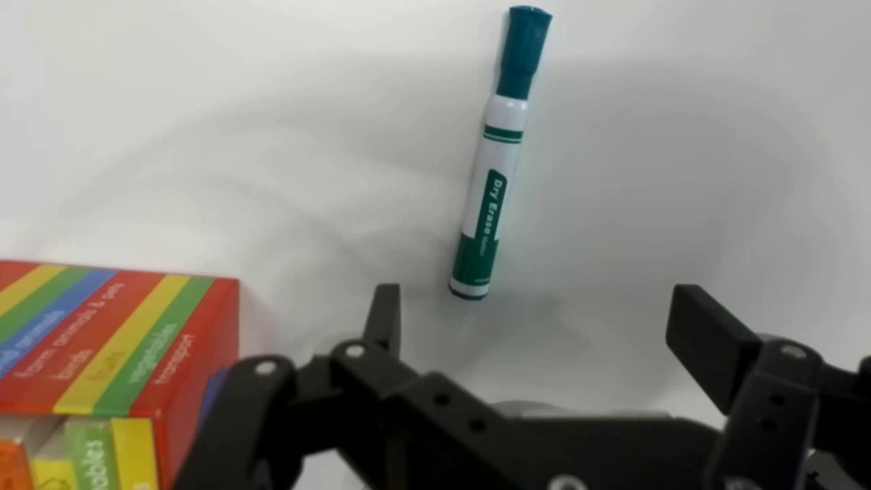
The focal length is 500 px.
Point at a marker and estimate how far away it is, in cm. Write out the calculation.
Location: (494, 184)
Opposite edges: (478, 148), (518, 157)
Size in pixels = √((518 - 478)² + (157 - 148)²) = 41 px
Actual size ≈ 2.0 cm
Distance = focal length · actual size / size in pixels = 500 · 2.0 / 41 = 24.4 cm
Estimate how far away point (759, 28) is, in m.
0.234
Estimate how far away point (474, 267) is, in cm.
25.6
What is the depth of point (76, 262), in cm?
24.3
